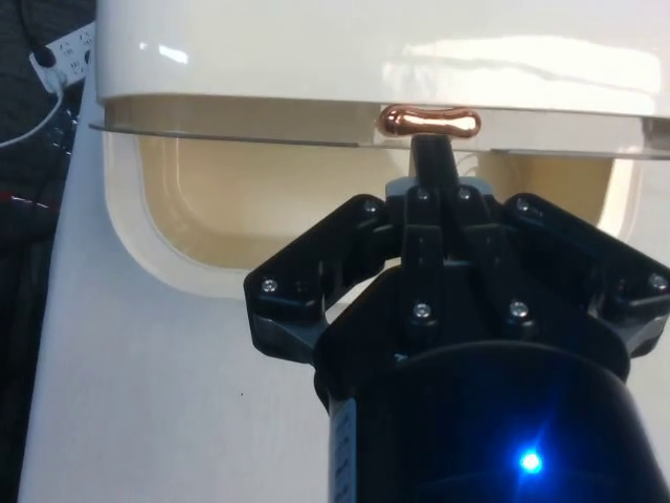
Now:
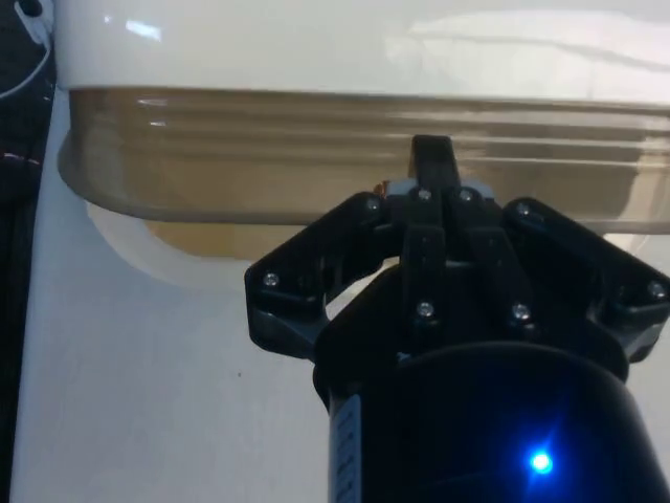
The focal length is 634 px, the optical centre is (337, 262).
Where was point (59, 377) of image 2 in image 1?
[69, 393]
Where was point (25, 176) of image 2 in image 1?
[33, 218]
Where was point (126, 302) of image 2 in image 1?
[135, 320]
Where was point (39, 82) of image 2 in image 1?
[50, 129]
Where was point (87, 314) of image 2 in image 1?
[98, 332]
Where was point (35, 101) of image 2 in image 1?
[44, 148]
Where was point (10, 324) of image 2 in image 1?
[13, 362]
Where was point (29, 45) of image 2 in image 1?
[42, 94]
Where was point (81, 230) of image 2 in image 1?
[95, 252]
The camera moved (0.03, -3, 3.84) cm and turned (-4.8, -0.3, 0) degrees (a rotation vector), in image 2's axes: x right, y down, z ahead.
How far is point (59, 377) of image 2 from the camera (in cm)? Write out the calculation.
Match in image 1: (69, 393)
Lens distortion: small
Corrected for the turn = (69, 393) rotated by (4.8, 0.3, 0) degrees = (77, 338)
Parallax in y = 338 − 377 = -39 px
Pixels from centre = 338 − 262 = 76 px
Depth = (focal length × move down − pixels from centre × move ahead) / parallax = (634 × (-3) − 76 × 3.84) / (-39) = (-1902 − 291.84) / (-39) = -2193.84 / (-39) = 56.3 cm
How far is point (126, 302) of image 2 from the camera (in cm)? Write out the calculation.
Match in image 1: (135, 320)
Lens distortion: small
Corrected for the turn = (135, 320) rotated by (4.8, 0.3, 0) degrees = (139, 267)
Parallax in y = 267 − 302 = -35 px
Pixels from centre = 267 − 262 = 5 px
Depth = (focal length × move down − pixels from centre × move ahead) / parallax = (634 × (-3) − 5 × 3.84) / (-35) = (-1902 − 19.2) / (-35) = -1921.2 / (-35) = 54.9 cm
